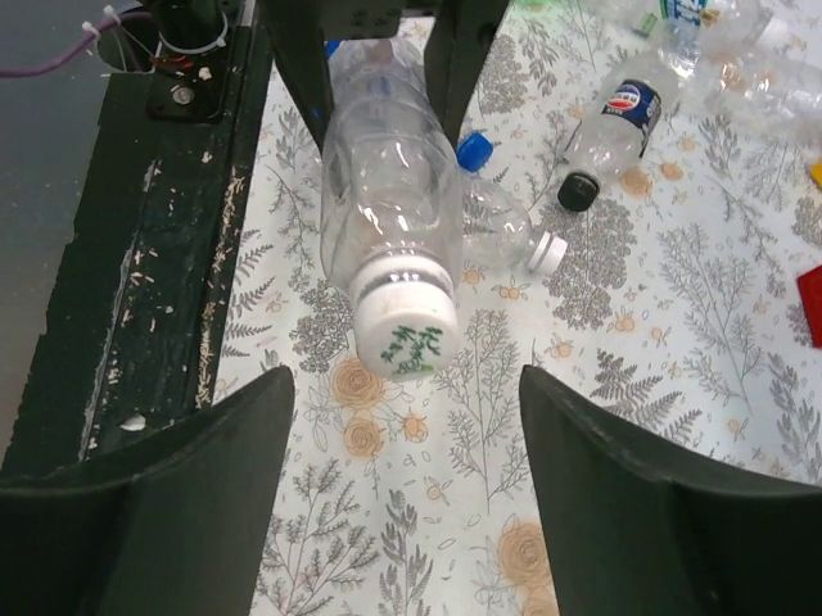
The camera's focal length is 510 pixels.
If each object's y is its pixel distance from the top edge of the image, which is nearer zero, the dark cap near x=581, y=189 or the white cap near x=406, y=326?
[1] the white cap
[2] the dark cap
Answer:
[2] the dark cap
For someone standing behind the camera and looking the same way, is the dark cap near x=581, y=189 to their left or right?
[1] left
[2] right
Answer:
[2] right
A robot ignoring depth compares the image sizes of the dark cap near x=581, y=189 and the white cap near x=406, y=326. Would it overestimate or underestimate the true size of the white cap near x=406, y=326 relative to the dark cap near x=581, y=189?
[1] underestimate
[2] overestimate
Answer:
[2] overestimate
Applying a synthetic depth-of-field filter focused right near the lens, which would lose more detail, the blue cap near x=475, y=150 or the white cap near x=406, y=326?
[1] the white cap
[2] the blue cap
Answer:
[2] the blue cap
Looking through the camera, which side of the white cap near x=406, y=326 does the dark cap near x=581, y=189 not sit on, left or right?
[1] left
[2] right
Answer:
[1] left
